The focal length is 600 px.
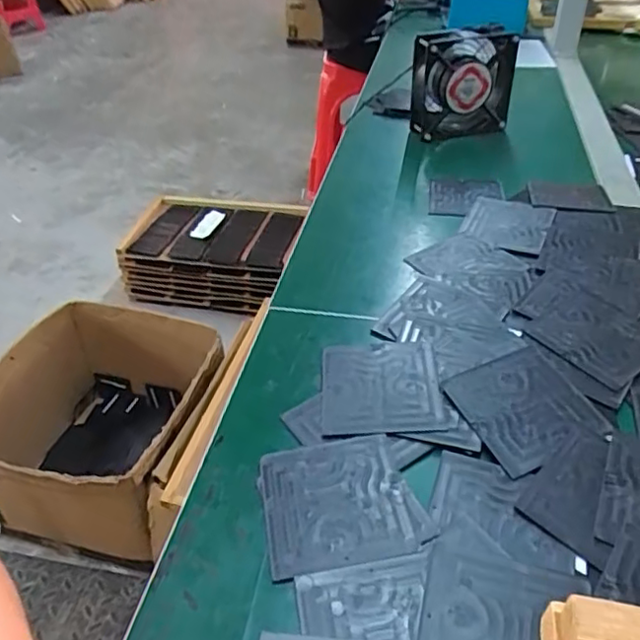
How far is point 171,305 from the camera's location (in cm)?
163.1

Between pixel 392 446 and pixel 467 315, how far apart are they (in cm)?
14.1

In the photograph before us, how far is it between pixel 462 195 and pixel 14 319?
1400 millimetres

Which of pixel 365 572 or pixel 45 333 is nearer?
pixel 365 572

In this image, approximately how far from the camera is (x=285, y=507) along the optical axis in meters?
0.353

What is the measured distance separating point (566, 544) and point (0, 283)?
1774mm

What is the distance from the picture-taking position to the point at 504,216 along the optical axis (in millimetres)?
586

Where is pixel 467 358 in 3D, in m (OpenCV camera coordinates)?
(0.105, 0.027, 0.428)

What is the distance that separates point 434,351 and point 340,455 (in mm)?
109

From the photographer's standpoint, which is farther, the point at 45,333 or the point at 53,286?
the point at 53,286

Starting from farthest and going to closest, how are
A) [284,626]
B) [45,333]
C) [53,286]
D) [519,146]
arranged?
[53,286]
[45,333]
[519,146]
[284,626]

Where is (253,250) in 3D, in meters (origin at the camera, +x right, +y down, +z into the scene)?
(-0.174, -0.183, 1.596)

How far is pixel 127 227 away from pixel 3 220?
39.7 centimetres

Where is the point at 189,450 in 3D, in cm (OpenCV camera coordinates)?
(-20.3, 20.2, 95.7)

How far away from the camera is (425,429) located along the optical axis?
38.7 cm

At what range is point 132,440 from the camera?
132.3 cm

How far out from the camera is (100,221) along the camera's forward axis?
201.2cm

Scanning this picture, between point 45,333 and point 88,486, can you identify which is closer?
point 88,486

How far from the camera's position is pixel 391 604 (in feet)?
1.005

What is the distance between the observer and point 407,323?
46.5cm

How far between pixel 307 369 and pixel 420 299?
118 millimetres

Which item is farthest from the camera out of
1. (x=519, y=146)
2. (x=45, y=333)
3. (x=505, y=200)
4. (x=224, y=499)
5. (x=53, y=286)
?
(x=53, y=286)

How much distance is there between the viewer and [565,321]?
1.509ft
